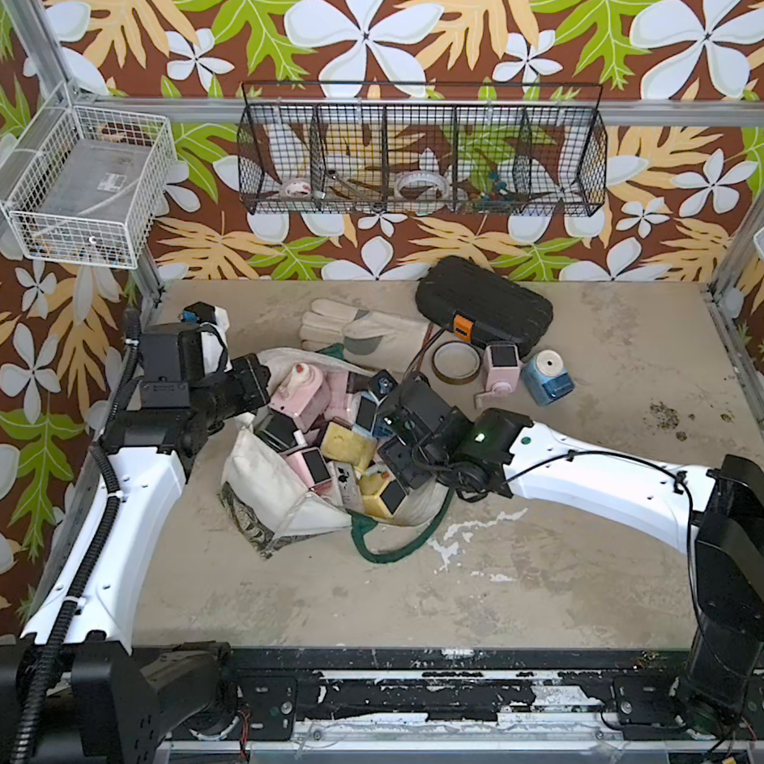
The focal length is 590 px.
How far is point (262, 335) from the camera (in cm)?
116.3
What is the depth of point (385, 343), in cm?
113.6
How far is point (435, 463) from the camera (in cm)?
65.5
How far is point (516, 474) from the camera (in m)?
0.567
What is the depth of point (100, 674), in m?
0.388
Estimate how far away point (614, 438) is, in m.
1.010
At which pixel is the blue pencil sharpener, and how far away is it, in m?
(548, 379), 1.007 m
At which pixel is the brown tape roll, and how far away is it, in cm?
(455, 361), 109.2 cm
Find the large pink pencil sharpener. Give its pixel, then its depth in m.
(300, 393), 0.845 m
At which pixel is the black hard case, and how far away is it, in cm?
(514, 317), 109.5 cm
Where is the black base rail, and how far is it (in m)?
(473, 693), 0.775 m
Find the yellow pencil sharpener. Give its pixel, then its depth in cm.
(338, 441), 87.6 cm
